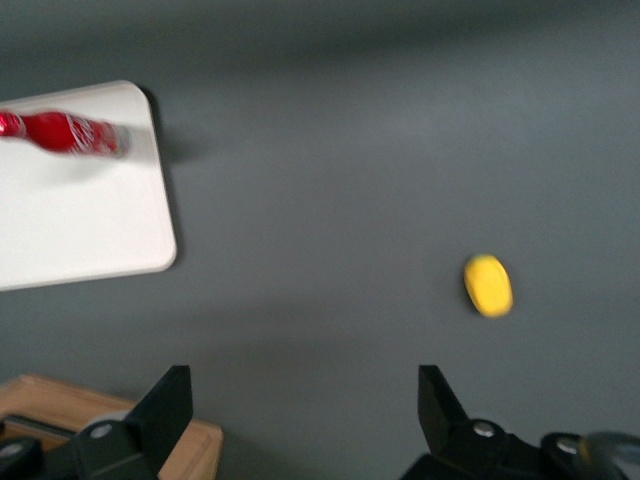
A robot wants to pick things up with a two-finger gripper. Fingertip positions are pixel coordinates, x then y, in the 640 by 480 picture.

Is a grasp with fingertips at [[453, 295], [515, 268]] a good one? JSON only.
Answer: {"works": true}

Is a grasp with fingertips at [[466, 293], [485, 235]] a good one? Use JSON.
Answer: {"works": false, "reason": "slips"}

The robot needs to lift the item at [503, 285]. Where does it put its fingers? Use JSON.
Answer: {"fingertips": [[460, 294], [510, 273]]}

